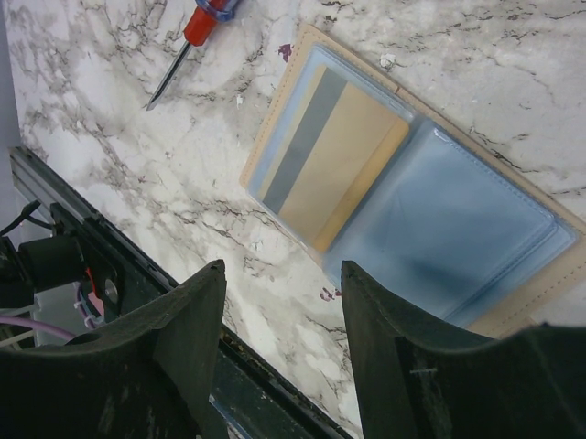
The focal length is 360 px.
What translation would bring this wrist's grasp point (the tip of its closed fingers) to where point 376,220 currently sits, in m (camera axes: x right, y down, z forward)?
(0.044, -0.020, 0.022)

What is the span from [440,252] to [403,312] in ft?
0.24

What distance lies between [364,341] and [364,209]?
0.296 ft

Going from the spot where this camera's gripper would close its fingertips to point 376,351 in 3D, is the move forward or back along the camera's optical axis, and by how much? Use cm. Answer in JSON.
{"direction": "back", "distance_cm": 6.9}

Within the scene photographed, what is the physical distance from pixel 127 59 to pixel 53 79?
0.606ft

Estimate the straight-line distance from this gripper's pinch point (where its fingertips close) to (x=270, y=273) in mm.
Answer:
95

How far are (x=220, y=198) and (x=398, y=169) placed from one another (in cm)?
14.3

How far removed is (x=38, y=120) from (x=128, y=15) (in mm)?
290

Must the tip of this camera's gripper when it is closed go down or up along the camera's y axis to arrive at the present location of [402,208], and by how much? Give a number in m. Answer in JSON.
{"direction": "up", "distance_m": 0.026}

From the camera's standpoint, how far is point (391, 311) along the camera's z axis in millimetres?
89

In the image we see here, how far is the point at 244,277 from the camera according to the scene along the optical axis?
0.861 feet

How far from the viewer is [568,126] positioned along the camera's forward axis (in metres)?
0.12

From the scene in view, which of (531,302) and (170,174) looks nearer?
(531,302)

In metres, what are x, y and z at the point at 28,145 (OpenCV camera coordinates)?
(-0.401, -0.115, 0.532)

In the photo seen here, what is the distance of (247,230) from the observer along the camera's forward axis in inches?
9.75

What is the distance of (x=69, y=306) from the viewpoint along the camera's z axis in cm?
56.9

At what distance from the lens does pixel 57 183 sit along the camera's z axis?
48.6 cm

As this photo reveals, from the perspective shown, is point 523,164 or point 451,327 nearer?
point 451,327

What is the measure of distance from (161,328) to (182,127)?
22.0 centimetres

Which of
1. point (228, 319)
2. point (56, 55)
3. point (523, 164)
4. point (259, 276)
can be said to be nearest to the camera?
point (523, 164)

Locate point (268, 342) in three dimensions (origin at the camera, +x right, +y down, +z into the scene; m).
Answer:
(-0.020, 0.088, 0.261)

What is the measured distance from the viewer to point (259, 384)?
28.4 centimetres

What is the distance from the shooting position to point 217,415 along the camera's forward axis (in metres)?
0.33

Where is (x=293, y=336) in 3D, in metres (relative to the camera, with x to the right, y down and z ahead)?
(-0.002, 0.077, 0.242)

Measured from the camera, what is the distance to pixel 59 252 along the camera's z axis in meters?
0.42

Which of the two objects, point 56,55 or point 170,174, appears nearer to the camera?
point 170,174

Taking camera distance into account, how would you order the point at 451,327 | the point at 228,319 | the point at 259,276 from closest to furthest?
the point at 451,327, the point at 259,276, the point at 228,319
